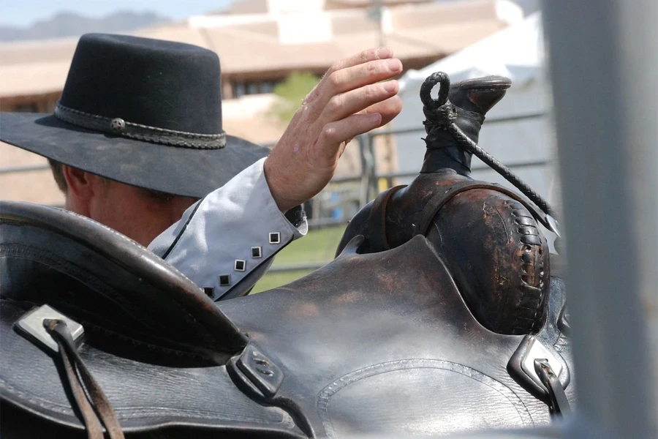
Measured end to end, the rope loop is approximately 0.052 m.
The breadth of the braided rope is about 0.011 m.
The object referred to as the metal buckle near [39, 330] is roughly 0.051 m long.
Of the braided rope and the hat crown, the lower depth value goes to the braided rope.
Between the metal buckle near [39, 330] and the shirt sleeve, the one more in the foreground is the metal buckle.
